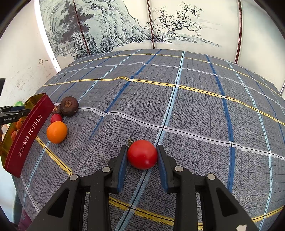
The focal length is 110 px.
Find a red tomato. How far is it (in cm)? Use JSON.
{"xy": [142, 154], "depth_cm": 9.9}
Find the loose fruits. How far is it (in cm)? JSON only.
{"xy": [57, 132], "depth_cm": 13.8}
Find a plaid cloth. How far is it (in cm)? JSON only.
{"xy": [196, 115], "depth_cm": 15.5}
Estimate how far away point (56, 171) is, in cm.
11.7
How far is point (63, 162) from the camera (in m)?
0.128
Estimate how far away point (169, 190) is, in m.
0.062
